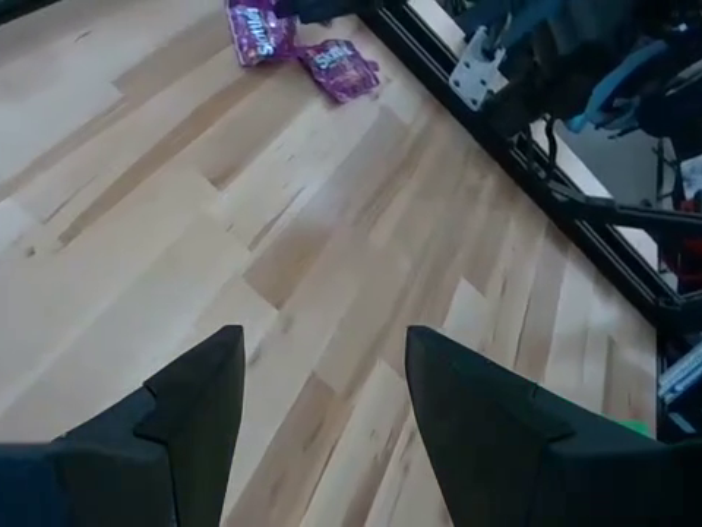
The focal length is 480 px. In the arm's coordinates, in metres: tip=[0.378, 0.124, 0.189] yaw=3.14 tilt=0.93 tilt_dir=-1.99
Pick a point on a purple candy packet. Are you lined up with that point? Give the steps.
Purple candy packet: pixel (263, 31)
Spot straight below the gripper: (139, 446)
Error right in the picture ≈ 0.057 m
Error up in the picture ≈ 0.362 m
Picture right, in the arm's axes = (cos(yaw), sin(yaw)) = (cos(3.14), sin(3.14)) = (-1.000, 0.002)
Picture up, in the arm's axes = (-sin(yaw), cos(yaw)) = (-0.002, -1.000)
Move = error right × picture right + error up × picture up = 0.057 × (-1.000, 0.002) + 0.362 × (-0.002, -1.000) = (-0.058, -0.362) m
Target = tip + move = (0.378, 0.124) + (-0.058, -0.362) = (0.320, -0.238) m
Distance to move = √((-0.058)² + (-0.362)²) = 0.367 m
Lined up (within 0.02 m)? 0.367 ≥ 0.02, so no
